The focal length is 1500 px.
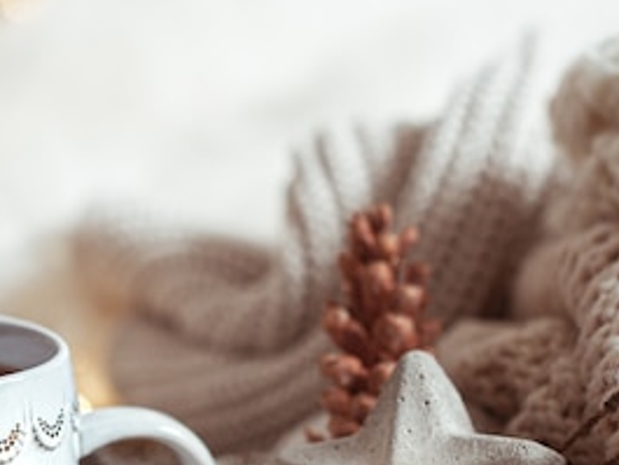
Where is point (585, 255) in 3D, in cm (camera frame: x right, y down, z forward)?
(12, 1, 66)

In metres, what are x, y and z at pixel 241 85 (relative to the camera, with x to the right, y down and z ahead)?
(-0.06, -0.12, 1.23)

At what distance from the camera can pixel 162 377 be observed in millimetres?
880

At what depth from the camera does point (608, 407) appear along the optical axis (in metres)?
0.57

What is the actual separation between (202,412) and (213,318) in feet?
0.19

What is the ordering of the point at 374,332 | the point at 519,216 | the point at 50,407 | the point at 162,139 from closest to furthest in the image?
the point at 50,407, the point at 374,332, the point at 519,216, the point at 162,139

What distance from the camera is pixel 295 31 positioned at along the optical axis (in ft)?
4.20

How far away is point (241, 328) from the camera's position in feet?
2.78

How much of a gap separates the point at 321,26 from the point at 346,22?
0.02 meters

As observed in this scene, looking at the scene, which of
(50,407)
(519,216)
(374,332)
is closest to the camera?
(50,407)

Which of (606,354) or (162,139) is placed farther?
(162,139)

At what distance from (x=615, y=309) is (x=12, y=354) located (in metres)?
0.25

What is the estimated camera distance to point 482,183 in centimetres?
82

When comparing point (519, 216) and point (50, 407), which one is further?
point (519, 216)

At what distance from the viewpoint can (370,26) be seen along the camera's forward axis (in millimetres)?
1262

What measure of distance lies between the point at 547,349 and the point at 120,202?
0.38 metres

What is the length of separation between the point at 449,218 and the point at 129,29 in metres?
0.55

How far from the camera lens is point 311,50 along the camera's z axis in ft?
4.13

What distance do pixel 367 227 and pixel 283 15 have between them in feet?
2.10

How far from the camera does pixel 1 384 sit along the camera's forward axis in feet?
1.79

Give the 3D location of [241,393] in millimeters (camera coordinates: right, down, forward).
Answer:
(-38, 89, 831)

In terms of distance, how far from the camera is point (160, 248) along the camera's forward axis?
925mm
